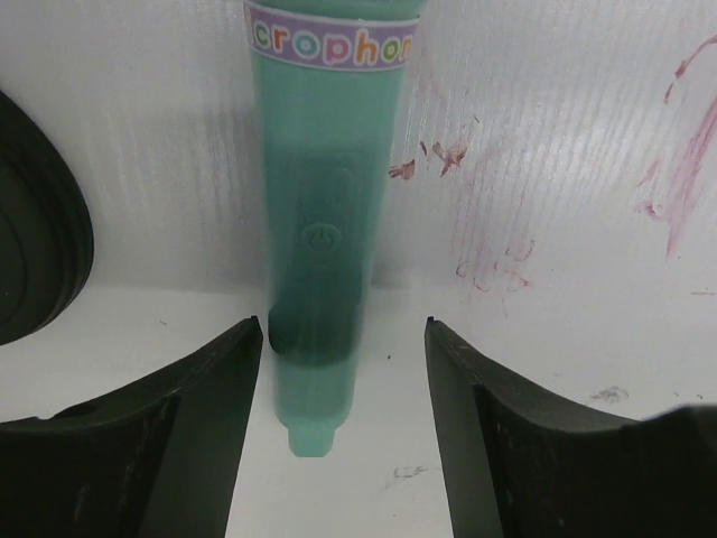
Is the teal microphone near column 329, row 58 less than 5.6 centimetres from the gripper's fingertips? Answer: No.
